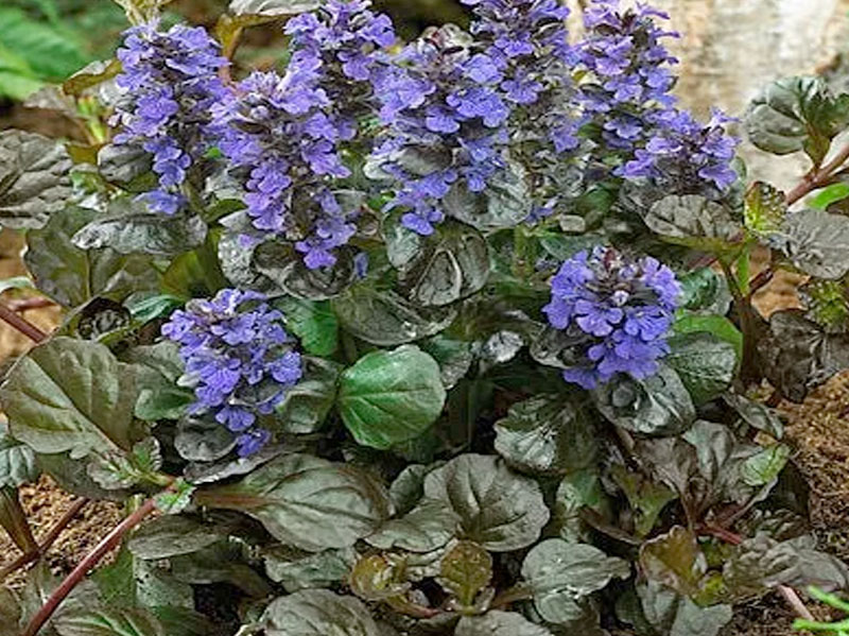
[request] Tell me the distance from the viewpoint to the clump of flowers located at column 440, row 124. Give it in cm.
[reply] It's roughly 86.8 cm from the lens.
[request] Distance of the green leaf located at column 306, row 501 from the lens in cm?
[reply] About 88.5 cm from the camera.
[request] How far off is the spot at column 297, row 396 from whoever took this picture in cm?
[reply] It's about 90.7 cm away.
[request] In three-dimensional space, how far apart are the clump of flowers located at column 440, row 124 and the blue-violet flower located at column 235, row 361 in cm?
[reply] I'd say 12.2 cm.
